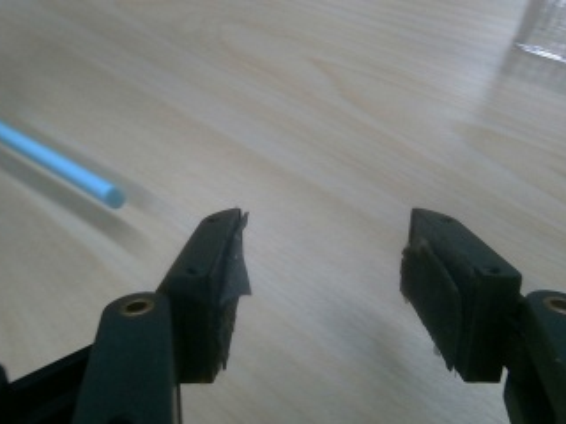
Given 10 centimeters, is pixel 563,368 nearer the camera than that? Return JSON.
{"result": true}
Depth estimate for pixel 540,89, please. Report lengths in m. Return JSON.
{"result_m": 0.187}
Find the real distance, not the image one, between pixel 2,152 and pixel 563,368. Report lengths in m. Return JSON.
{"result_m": 0.247}
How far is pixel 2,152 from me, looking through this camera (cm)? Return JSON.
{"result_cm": 20.5}
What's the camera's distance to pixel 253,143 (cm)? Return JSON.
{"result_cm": 18.9}
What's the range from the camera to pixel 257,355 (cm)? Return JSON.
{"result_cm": 13.7}
